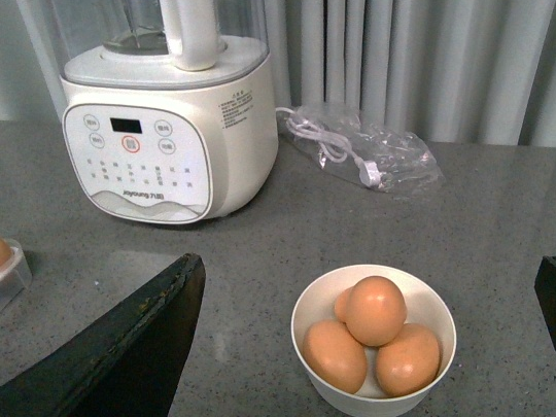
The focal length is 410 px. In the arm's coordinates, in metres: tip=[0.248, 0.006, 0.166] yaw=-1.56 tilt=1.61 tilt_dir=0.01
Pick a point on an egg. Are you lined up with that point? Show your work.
Egg: at (375, 310)
Spot straight below the gripper: below the image
Gap right in the image ≈ 0.018 m
Gap up in the image ≈ 0.123 m
Image right, in the arm's axes = (cos(yaw), sin(yaw)) = (cos(-1.56), sin(-1.56)) = (0.011, -1.000)
Image up, in the arm's axes = (-sin(yaw), cos(yaw)) = (1.000, 0.011)
Move = gap right · image right + gap up · image up = 0.018 · (0.011, -1.000) + 0.123 · (1.000, 0.011) = (0.123, -0.017) m
Goal = tip + move = (0.248, 0.006) + (0.123, -0.017) = (0.371, -0.011) m
Length of the move = √(0.123² + (-0.017)²) = 0.124 m
Lined up (within 0.02 m)? 0.124 ≥ 0.02, so no
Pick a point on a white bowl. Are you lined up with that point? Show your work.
White bowl: at (443, 335)
Spot straight below the gripper: below the image
Gap right in the image ≈ 0.071 m
Gap up in the image ≈ 0.133 m
Image right, in the arm's axes = (cos(yaw), sin(yaw)) = (cos(-1.56), sin(-1.56)) = (0.011, -1.000)
Image up, in the arm's axes = (-sin(yaw), cos(yaw)) = (1.000, 0.011)
Move = gap right · image right + gap up · image up = 0.071 · (0.011, -1.000) + 0.133 · (1.000, 0.011) = (0.134, -0.070) m
Goal = tip + move = (0.248, 0.006) + (0.134, -0.070) = (0.382, -0.064) m
Length of the move = √(0.134² + (-0.070)²) = 0.151 m
Lined up (within 0.02 m)? 0.151 ≥ 0.02, so no
